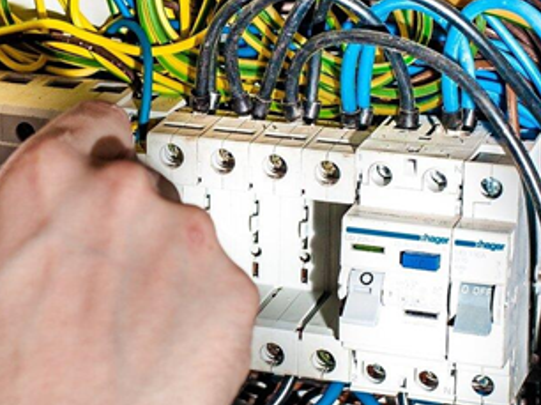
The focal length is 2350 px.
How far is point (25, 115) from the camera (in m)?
0.785
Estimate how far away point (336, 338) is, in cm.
76.9
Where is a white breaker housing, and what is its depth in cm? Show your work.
Position in the image: (370, 250)
Opposite edges: (158, 126), (529, 342)
Size in pixels = √((529 - 158)² + (342 - 126)²) = 429 px
Physical size ≈ 13.8 cm
Distance from the camera = focal length × physical size / size in pixels = 2350 × 13.8 / 429 = 75.6 cm
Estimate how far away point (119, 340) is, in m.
0.492
